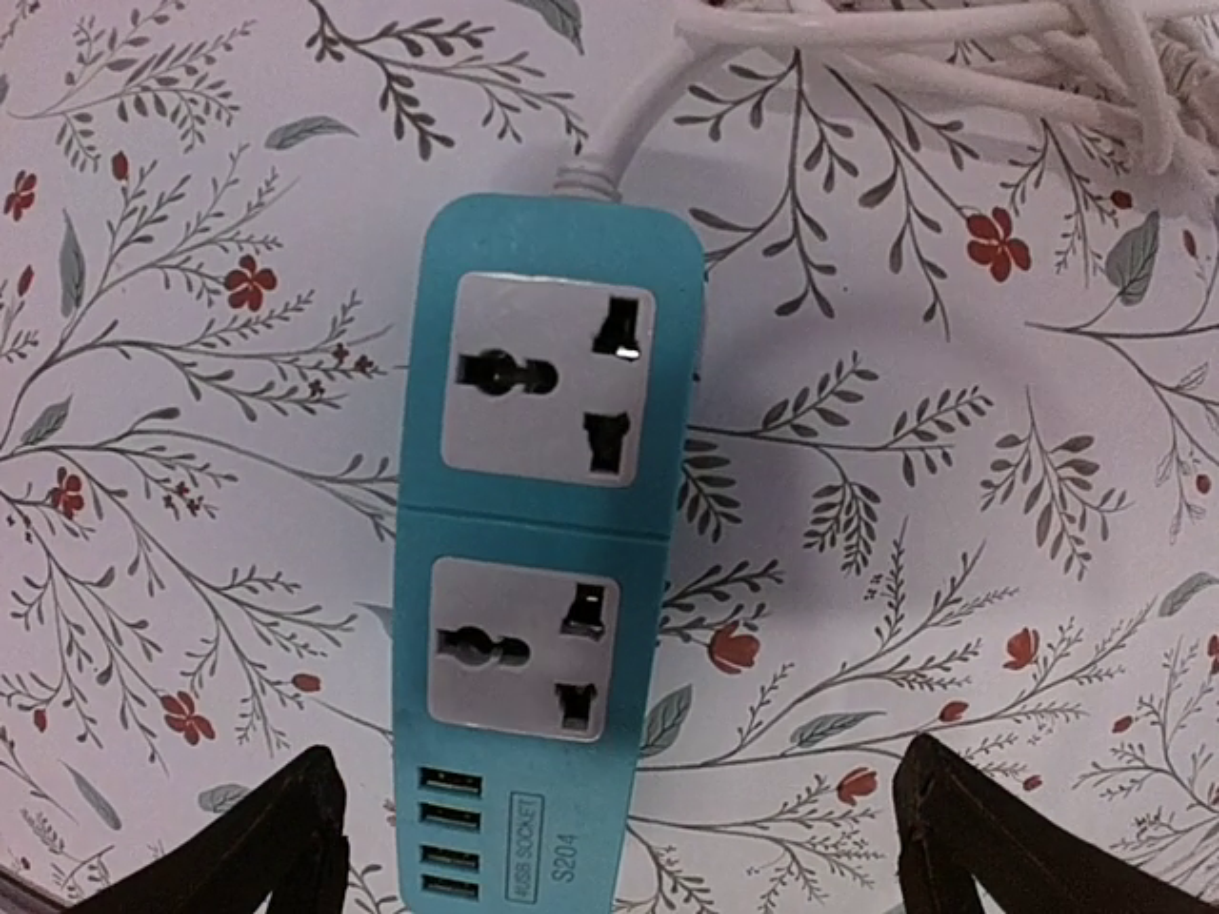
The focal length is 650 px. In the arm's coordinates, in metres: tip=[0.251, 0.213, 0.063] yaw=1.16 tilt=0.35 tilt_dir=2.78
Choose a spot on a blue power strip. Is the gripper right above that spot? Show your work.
Blue power strip: at (543, 553)
Where the gripper would land: (621, 726)
Gap right in the picture ≈ -0.013 m
Gap up in the picture ≈ 0.035 m
Picture right, in the arm's axes = (cos(yaw), sin(yaw)) = (cos(1.16), sin(1.16)) = (0.399, 0.917)
Picture up, in the arm's axes = (-sin(yaw), cos(yaw)) = (-0.917, 0.399)
Move = gap right * picture right + gap up * picture up = -0.013 * (0.399, 0.917) + 0.035 * (-0.917, 0.399) = (-0.037, 0.002) m
New position = tip + move = (0.251, 0.213) + (-0.037, 0.002) = (0.214, 0.215) m
Length of the move = sqrt((-0.037)^2 + 0.002^2) = 0.037 m
Lined up (within 0.02 m)? 0.037 >= 0.02, so no
